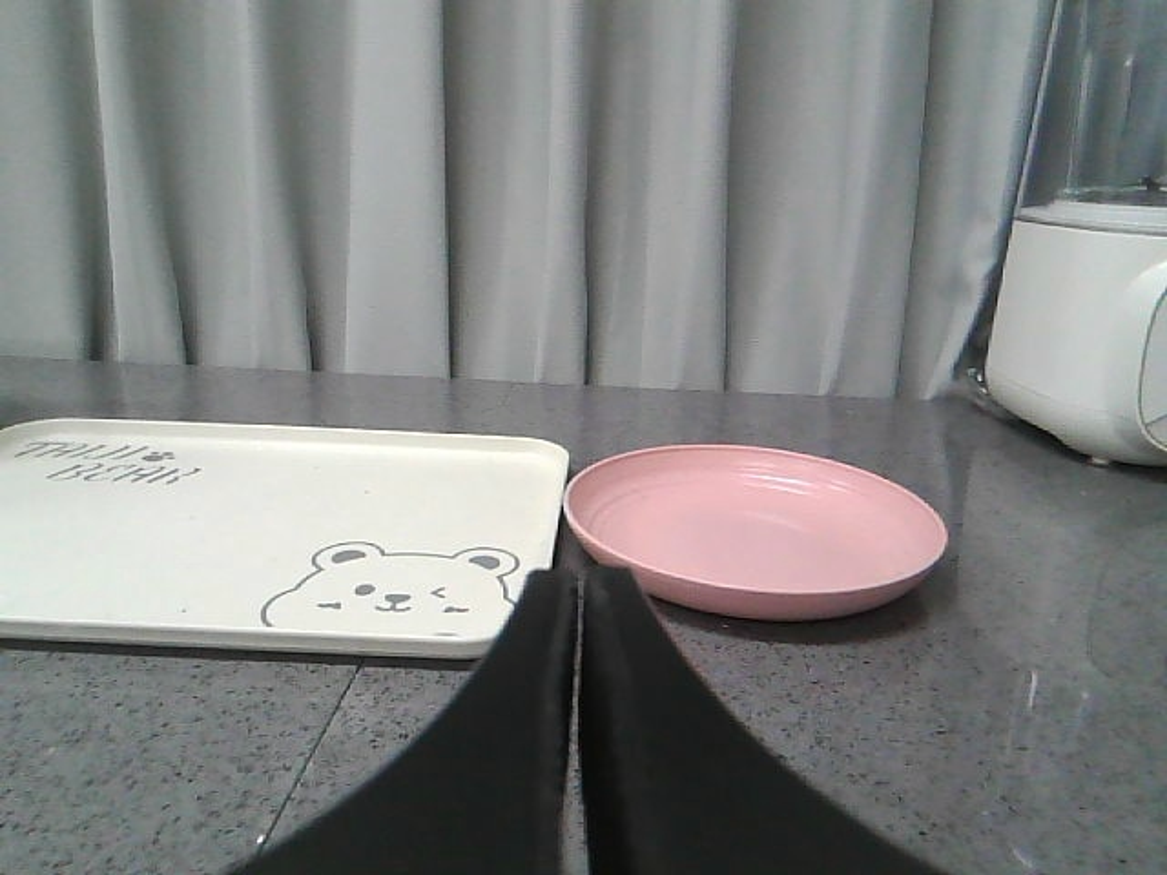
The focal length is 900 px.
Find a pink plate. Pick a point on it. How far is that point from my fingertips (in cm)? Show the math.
Where the fingertips would meet: pixel (581, 637), depth ≈ 12.0 cm
Pink plate: pixel (755, 533), depth ≈ 50.7 cm
Forward = object depth - fingertip depth = 50.7 - 12.0 = 38.7 cm
Right of the fingertips ≈ 9.8 cm
Down from the fingertips ≈ 3.8 cm
Distance = √(forward² + right² + down²) = √(38.7² + 9.8² + 3.8²) = 40.1 cm
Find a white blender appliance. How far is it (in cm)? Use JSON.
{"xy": [1076, 365], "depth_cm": 64.5}
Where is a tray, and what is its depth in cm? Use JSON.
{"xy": [152, 533], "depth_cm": 49.0}
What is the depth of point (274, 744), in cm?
33.0
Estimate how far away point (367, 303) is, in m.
0.84
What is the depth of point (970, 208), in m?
0.79
